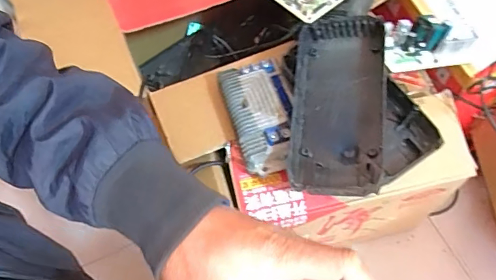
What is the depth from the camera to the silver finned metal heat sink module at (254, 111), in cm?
59.0
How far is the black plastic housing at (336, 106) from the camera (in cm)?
54.3
